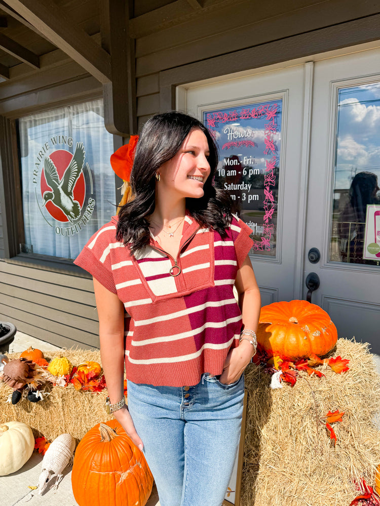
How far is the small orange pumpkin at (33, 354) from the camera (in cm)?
256.8
